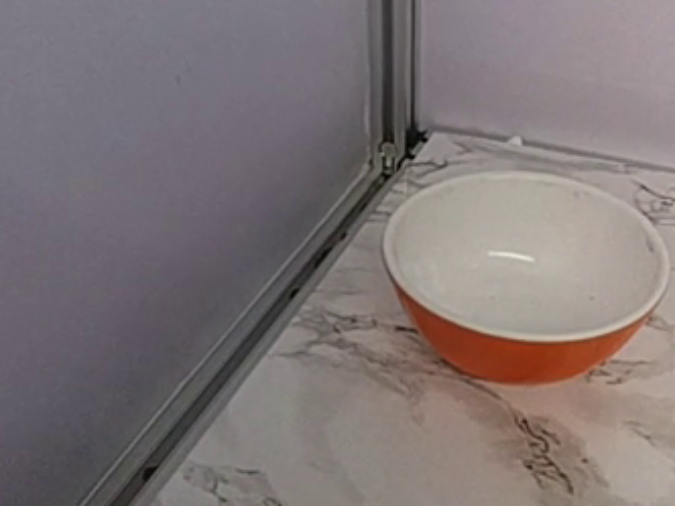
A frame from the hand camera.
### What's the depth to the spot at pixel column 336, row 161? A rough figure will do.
I'd say 48 cm.

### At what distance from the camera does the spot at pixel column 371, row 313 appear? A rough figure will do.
Depth: 33 cm.

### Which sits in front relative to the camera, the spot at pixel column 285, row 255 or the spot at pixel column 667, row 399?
The spot at pixel column 667, row 399 is the nearer one.

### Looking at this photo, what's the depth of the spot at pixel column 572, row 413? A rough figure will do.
Looks like 27 cm.

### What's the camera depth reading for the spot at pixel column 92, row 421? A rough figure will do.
Approximately 29 cm.

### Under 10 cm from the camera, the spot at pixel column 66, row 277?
no

